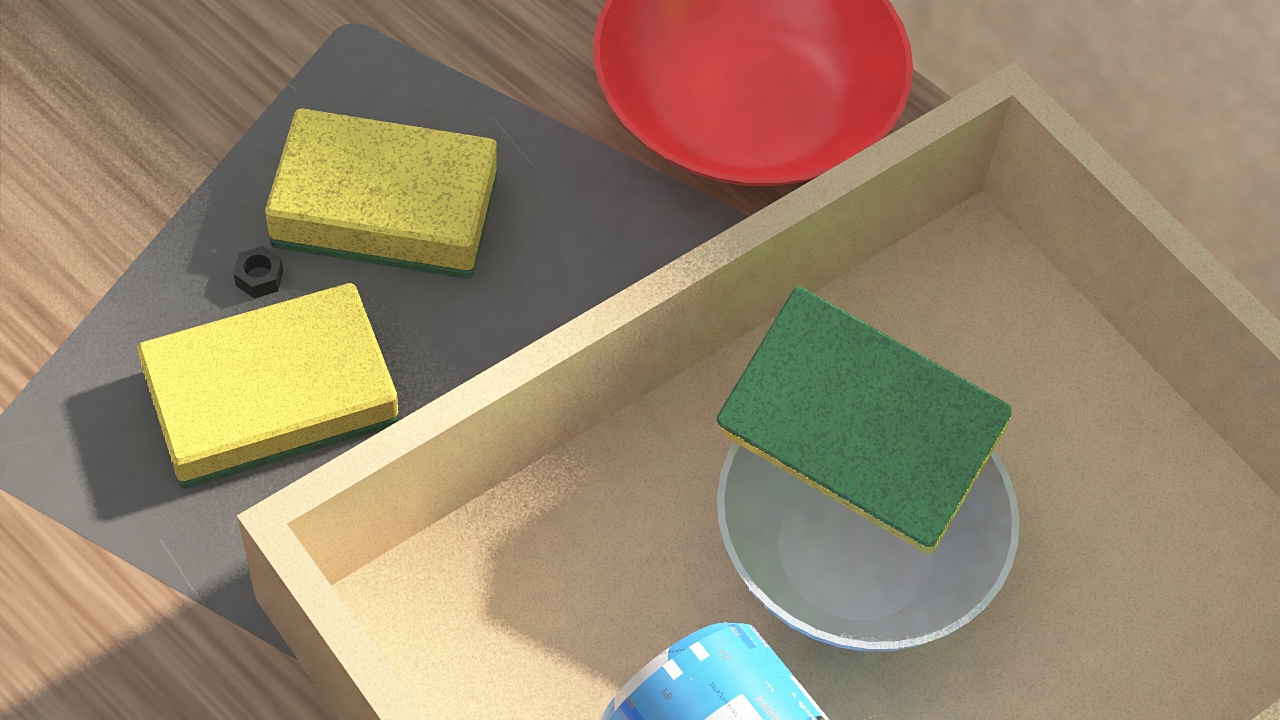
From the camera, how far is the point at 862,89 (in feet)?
3.335

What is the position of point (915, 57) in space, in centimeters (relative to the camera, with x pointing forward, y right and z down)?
(151.5, 19.6, -21.5)

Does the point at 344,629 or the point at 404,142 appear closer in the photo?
the point at 344,629

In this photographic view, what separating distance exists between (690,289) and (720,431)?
0.076 meters

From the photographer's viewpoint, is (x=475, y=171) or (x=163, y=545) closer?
(x=163, y=545)

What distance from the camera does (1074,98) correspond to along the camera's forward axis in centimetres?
141.8

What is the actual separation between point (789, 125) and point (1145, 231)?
188 mm

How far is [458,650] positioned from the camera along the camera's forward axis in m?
0.867

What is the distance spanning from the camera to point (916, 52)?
1510 millimetres

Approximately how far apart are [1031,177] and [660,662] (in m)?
0.311

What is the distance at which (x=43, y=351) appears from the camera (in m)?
0.933

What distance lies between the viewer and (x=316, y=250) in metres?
0.963

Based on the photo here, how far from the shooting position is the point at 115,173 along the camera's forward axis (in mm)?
984

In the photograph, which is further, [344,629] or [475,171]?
[475,171]

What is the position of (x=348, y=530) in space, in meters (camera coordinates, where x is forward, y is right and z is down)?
(0.850, -0.116, 0.068)

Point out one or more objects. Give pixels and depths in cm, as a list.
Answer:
- sponge (864, 419): 83.7 cm

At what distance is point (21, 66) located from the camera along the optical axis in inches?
39.91

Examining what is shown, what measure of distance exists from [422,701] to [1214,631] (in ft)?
1.083
